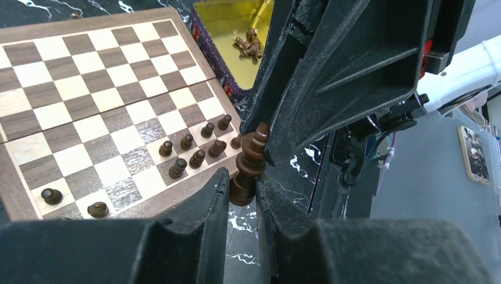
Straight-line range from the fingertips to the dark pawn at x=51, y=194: 21.2 cm.
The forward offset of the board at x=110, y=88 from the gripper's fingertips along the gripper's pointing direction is 18.4 cm.
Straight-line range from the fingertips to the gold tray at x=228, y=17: 41.9 cm.
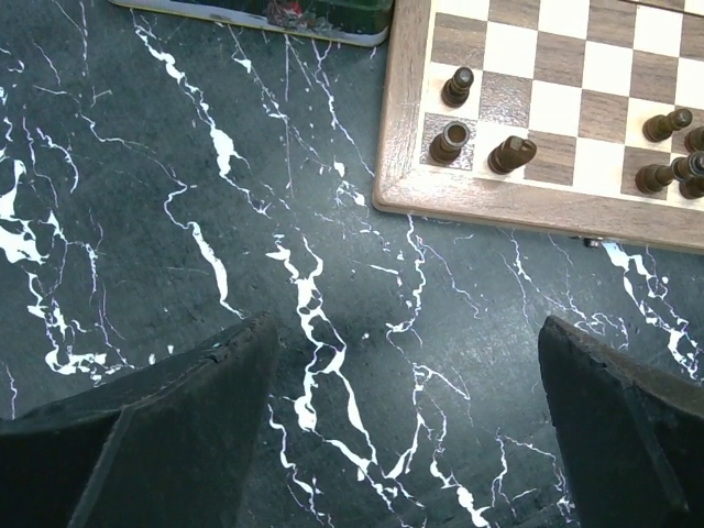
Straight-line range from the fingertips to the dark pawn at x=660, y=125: 21.8 cm.
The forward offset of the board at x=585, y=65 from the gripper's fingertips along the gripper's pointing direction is 19.2 cm.
